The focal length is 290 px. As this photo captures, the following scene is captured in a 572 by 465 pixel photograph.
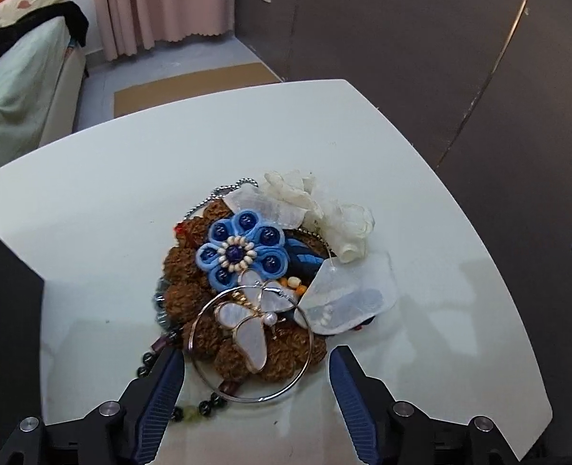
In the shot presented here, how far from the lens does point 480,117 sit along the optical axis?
1.441 ft

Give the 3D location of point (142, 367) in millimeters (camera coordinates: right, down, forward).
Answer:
(-67, 62, 115)

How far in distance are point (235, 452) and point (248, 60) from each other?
1480 millimetres

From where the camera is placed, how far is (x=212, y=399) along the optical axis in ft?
0.367

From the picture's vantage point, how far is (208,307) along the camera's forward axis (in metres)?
0.112

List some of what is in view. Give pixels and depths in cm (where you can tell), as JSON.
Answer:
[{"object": "dark wall", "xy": [419, 29]}, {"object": "blue felt flower brooch", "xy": [243, 248], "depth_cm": 12.2}, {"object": "green sheet", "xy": [14, 101]}, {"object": "white fabric flower", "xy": [319, 210], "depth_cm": 14.2}, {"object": "thin silver hoop", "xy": [299, 370]}, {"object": "white table", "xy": [86, 210], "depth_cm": 16.2}]

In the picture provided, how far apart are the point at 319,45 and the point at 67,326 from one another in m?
1.001

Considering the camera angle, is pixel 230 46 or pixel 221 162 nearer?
pixel 221 162

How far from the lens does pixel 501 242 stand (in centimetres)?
46.6

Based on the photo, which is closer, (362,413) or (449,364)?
(362,413)

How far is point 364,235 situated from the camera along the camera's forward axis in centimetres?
13.7

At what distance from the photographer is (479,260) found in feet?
0.573

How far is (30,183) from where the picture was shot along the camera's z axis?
17.0 centimetres

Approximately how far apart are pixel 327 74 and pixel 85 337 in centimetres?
95.7

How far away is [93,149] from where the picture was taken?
0.194 metres

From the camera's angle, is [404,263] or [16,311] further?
[404,263]

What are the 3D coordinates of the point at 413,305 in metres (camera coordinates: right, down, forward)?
(0.073, 0.039, 0.152)

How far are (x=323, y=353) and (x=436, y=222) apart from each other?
127 millimetres
